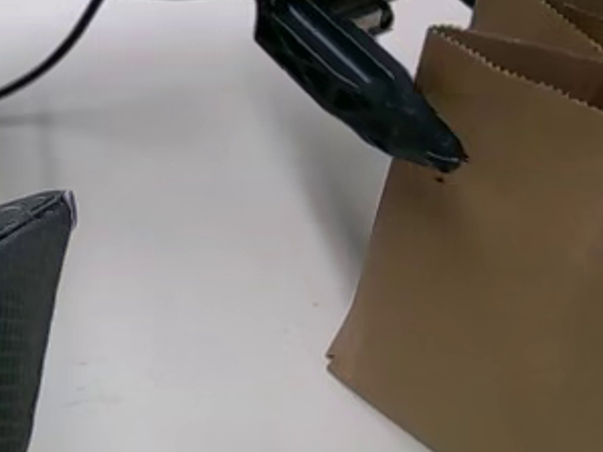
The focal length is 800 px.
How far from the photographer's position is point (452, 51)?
20.7 centimetres

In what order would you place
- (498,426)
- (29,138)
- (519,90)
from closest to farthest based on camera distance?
(519,90)
(498,426)
(29,138)

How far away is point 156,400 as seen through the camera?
1.011 ft

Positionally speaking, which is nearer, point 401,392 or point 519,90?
point 519,90

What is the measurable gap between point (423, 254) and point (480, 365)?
0.04 metres

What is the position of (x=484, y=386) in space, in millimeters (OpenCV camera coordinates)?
(59, 51, 266)

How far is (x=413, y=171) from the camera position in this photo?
0.24 metres

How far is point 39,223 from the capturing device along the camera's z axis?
0.293 feet

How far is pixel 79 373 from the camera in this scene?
31.3 centimetres

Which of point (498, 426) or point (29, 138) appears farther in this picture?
point (29, 138)

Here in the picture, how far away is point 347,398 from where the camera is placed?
1.023 ft

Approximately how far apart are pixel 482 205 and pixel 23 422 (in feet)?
0.53

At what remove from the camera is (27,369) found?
0.09 meters

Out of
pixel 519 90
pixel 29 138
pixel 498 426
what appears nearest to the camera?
pixel 519 90

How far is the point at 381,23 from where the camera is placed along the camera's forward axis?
0.991 feet

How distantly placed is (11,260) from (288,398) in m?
0.24

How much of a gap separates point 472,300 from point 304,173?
14.8 cm

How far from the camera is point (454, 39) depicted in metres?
0.21

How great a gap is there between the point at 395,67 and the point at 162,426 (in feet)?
0.53

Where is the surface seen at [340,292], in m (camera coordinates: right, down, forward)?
(0.016, 0.027, 0.340)

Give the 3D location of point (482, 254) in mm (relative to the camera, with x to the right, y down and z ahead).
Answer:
(52, 8, 234)

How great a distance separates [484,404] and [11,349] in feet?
0.70

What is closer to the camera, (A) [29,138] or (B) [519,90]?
(B) [519,90]
